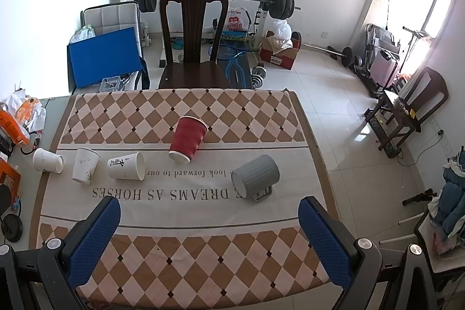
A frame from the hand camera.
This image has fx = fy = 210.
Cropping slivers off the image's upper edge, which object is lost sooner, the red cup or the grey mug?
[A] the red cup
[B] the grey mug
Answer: [A]
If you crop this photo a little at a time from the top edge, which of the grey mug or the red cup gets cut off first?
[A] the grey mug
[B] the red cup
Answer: [B]
